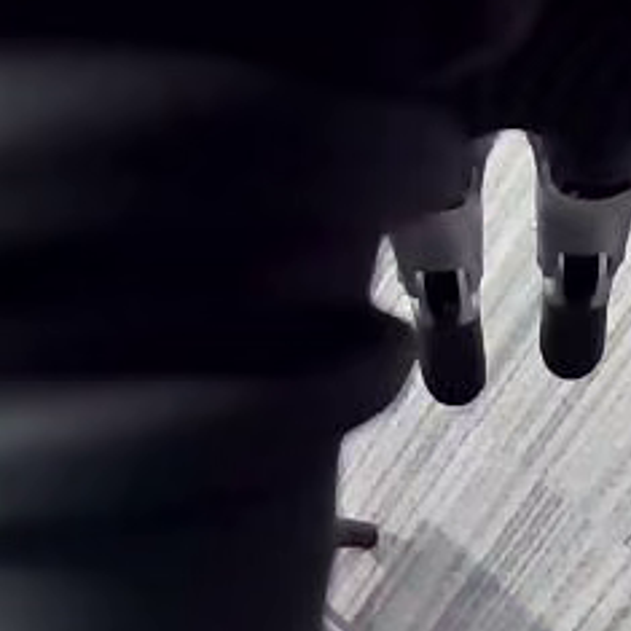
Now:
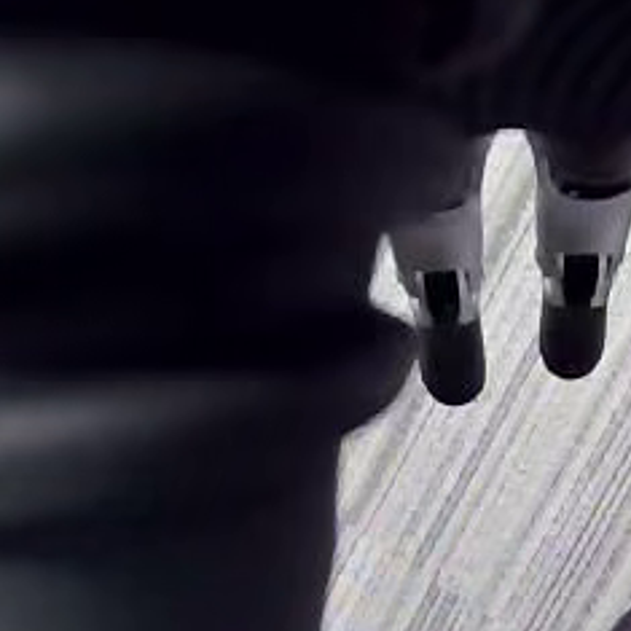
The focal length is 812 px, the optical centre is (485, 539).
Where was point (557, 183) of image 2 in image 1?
on the gripper
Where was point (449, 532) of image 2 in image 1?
[563, 433]
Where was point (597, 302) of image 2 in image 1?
on the gripper
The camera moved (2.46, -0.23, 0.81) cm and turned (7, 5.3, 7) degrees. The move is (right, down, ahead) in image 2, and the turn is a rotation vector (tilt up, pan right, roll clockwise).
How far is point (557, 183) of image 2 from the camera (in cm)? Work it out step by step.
Same point in image 1: it moves with the camera, so can't triangulate
Depth ≈ 13.0 cm
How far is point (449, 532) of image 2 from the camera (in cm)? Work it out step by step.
Same point in image 1: (563, 433)
Lens distortion: small
With the camera's turn undone = (563, 433) rotated by (-7, -5.3, -7) degrees = (480, 529)
Disparity in x = 480 - 449 = 31 px
Pixels from centre = 480 - 485 = -5 px
Depth = (focal length · move right - pixels from centre · move ahead) / disparity = (812 · 2.46 - (-5) · 0.81) / 31 = (1997.52 - (-4.05)) / 31 = 2001.57 / 31 = 64.6 cm
